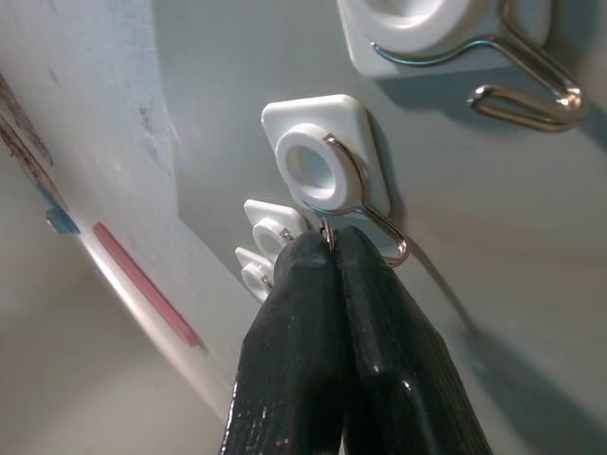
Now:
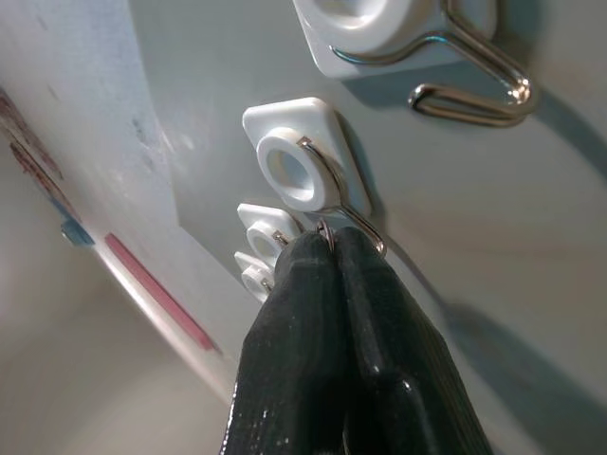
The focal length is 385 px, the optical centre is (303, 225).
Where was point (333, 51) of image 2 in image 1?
[375, 49]
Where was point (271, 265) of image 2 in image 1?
[273, 263]
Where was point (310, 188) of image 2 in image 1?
[330, 186]
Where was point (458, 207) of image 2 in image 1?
[484, 212]
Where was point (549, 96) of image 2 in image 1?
[595, 107]
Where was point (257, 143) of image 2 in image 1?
[278, 139]
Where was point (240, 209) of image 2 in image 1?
[247, 206]
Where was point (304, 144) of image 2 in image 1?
[331, 141]
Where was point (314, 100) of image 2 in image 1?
[344, 98]
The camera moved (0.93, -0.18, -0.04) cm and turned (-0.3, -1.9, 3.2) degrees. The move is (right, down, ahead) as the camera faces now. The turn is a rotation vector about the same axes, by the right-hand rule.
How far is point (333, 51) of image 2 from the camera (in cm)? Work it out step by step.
In image 1: (375, 49)
Lens distortion: small
With the camera's turn undone = (375, 49) rotated by (0.3, 1.9, -3.2) degrees = (378, 41)
Parallax in x = 378 - 333 = 45 px
Pixels from centre = 378 - 303 = 75 px
Depth = (focal length * move right - pixels from centre * move ahead) / parallax = (385 * 0.93 - 75 * (-0.04)) / 45 = (358.05 - (-3)) / 45 = 361.05 / 45 = 8.0 cm
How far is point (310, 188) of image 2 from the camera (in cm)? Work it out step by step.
In image 1: (330, 186)
Lens distortion: small
With the camera's turn undone = (330, 186) rotated by (0.3, 1.9, -3.2) degrees = (341, 182)
Parallax in x = 341 - 310 = 31 px
Pixels from centre = 341 - 303 = 38 px
Depth = (focal length * move right - pixels from centre * move ahead) / parallax = (385 * 0.93 - 38 * (-0.04)) / 31 = (358.05 - (-1.52)) / 31 = 359.57 / 31 = 11.6 cm
